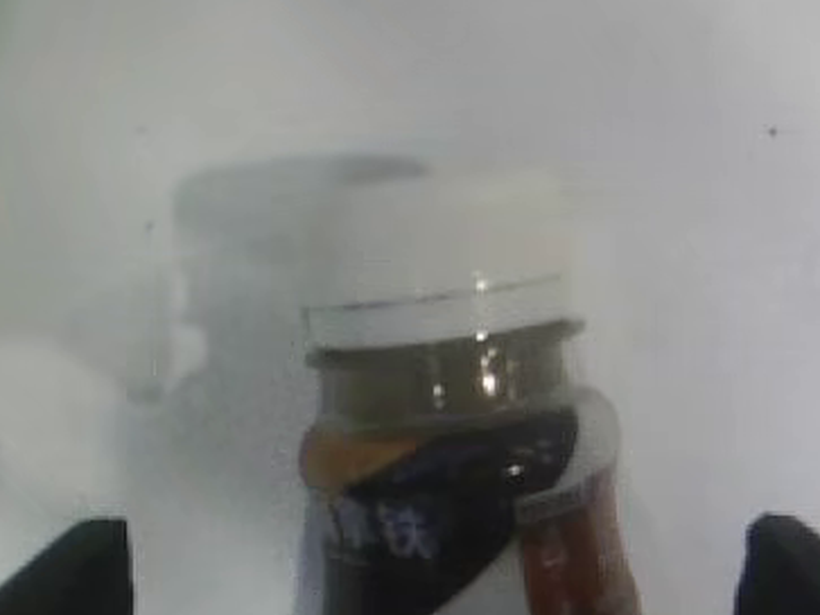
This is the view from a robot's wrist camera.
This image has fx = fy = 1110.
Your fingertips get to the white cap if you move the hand 0.2 cm to the left, 3.6 cm up and 1.0 cm forward.
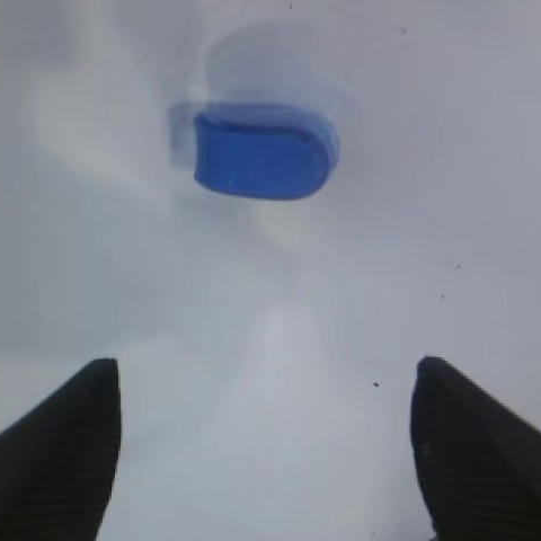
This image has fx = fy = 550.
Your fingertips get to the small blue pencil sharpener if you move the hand 0.2 cm to the left, 4.7 cm up and 3.6 cm forward.
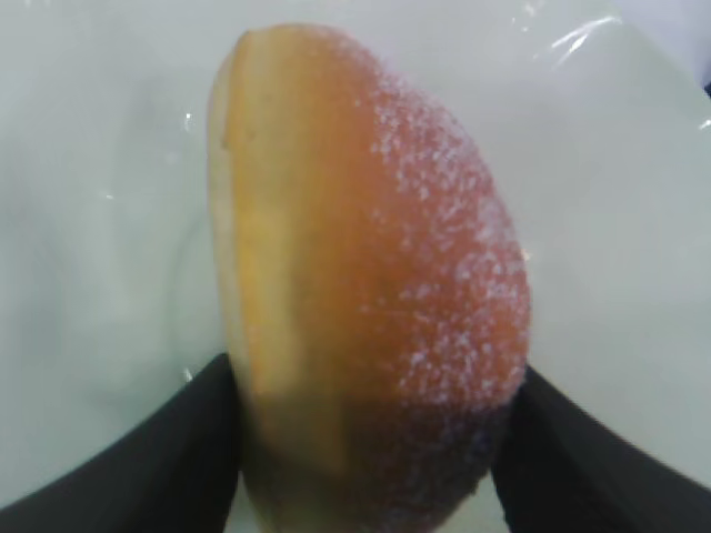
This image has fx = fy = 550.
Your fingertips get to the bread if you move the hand 0.1 cm to the right, 3.6 cm up and 2.4 cm back.
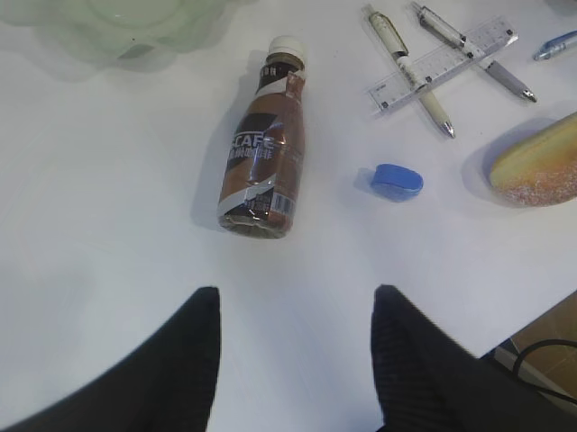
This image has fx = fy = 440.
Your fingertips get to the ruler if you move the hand 14.0 cm to the right, 4.4 cm up and 33.4 cm forward.
